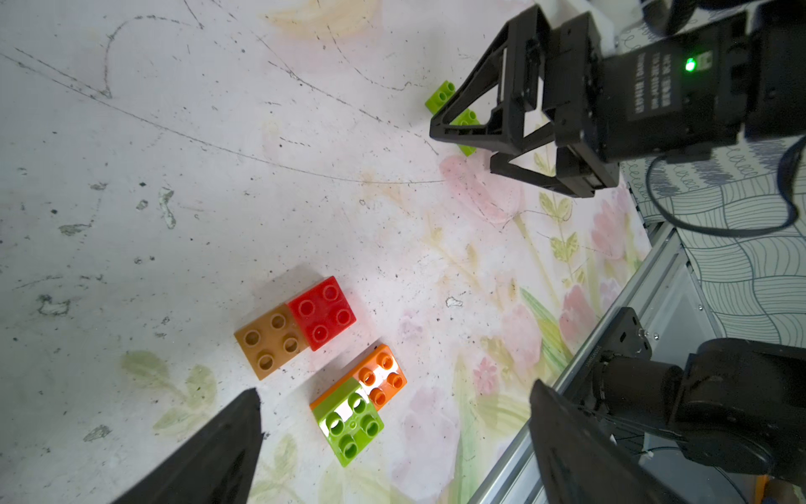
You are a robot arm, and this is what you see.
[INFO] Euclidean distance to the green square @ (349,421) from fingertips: 10 cm.
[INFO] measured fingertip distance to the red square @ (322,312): 9 cm.
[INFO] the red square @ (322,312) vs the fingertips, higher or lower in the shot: Higher.
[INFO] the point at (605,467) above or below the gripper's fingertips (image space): Below.
